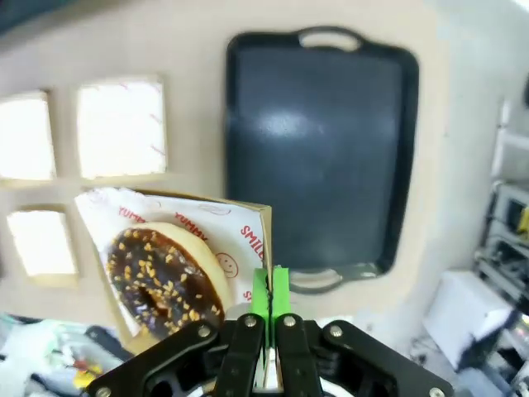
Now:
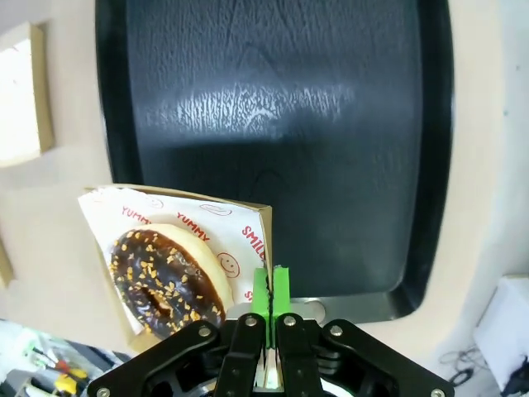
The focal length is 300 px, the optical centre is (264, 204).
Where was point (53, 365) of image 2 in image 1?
[71, 363]
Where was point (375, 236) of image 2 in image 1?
[366, 228]
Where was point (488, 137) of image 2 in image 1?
[429, 172]
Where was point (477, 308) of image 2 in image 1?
[425, 298]
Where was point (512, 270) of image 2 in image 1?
[454, 265]
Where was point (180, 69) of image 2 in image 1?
[269, 132]
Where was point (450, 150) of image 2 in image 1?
[408, 182]
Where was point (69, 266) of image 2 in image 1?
hidden
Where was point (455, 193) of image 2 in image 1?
[409, 203]
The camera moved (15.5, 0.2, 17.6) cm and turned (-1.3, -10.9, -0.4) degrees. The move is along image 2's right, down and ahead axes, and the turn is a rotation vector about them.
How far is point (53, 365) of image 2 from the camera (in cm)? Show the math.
In image 1: (71, 363)
Lens distortion: too large to triangulate
Depth by eye ≈ 60.6 cm
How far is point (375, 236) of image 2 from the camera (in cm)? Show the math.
In image 1: (366, 228)
Lens distortion: too large to triangulate
Depth by eye ≈ 26.9 cm
